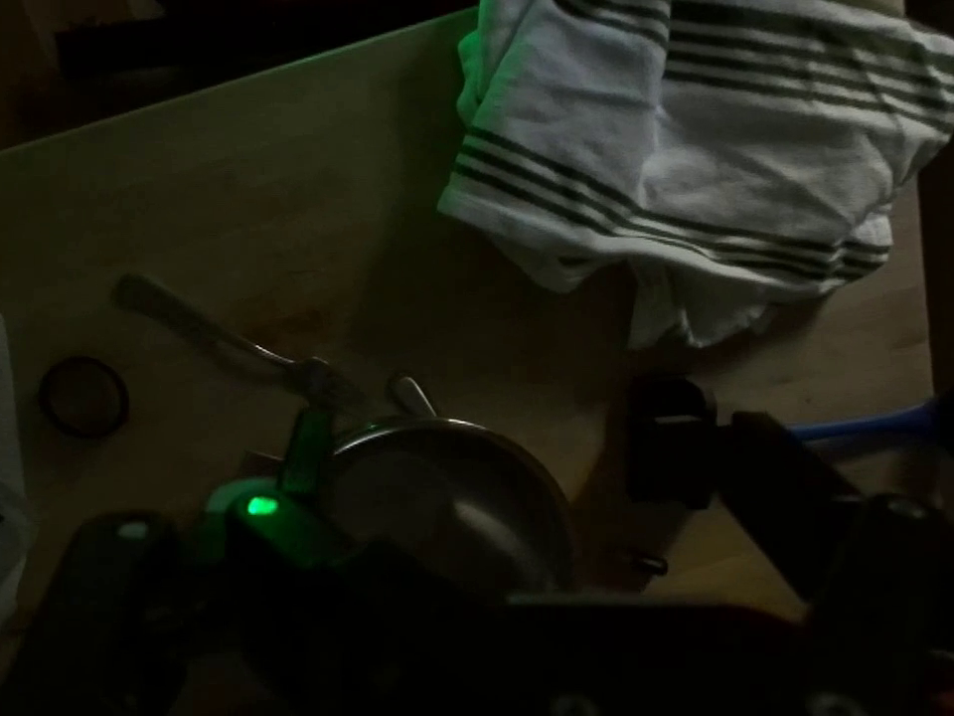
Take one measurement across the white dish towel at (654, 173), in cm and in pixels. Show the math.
Actual size ≈ 30.4 cm
Endpoints: (452, 173), (914, 173)
Apparent size = 914 − 452 = 462 px
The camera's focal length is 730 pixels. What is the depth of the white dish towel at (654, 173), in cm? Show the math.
Distance = focal length × actual size / apparent size = 730 × 30.4 / 462 = 48.0 cm
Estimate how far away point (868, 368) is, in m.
0.56
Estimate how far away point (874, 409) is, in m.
0.57
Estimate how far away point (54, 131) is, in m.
1.28
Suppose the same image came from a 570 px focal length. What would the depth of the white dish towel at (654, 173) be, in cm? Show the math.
Distance = focal length × actual size / apparent size = 570 × 30.4 / 462 = 37.5 cm
